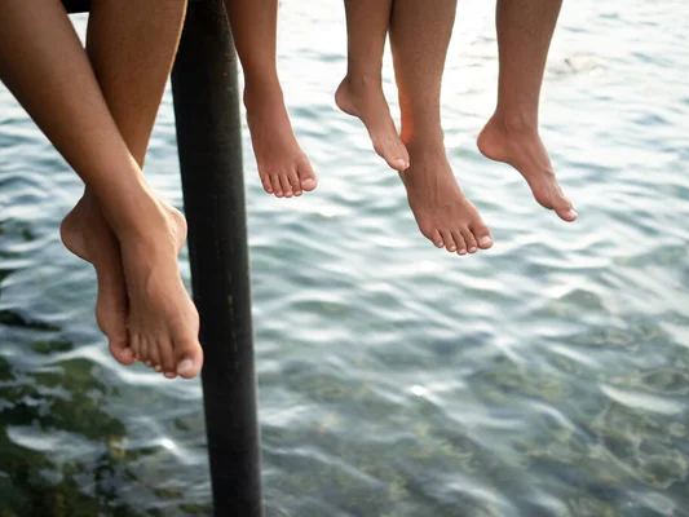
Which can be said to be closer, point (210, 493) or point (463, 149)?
point (210, 493)

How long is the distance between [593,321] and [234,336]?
2.28 meters

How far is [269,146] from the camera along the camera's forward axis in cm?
194

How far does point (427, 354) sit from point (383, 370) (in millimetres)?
203

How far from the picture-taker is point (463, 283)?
410cm

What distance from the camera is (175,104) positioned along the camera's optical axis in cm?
181

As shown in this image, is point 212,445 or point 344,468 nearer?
point 212,445

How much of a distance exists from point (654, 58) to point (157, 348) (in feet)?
21.1

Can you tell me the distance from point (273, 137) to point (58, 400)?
1.92 m

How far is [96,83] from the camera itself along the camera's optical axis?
4.03 ft

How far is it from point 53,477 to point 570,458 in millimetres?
1809

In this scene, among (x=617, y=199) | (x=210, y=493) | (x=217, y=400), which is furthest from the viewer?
(x=617, y=199)

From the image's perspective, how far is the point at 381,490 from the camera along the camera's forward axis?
314 centimetres

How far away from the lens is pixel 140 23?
125 centimetres

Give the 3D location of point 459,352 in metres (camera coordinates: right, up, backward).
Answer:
(0.47, -0.38, -3.72)

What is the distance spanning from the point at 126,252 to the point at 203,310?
0.73 metres

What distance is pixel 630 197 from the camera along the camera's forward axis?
4.88 meters

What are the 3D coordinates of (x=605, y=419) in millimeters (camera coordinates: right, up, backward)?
(991, -611, -3481)

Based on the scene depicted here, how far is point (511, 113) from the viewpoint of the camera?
1.95 m

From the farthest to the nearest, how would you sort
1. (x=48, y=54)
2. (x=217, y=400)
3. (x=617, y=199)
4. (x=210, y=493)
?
1. (x=617, y=199)
2. (x=210, y=493)
3. (x=217, y=400)
4. (x=48, y=54)

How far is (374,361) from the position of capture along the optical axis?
144 inches

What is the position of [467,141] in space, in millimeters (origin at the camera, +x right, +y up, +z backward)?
(711, 678, -5323)
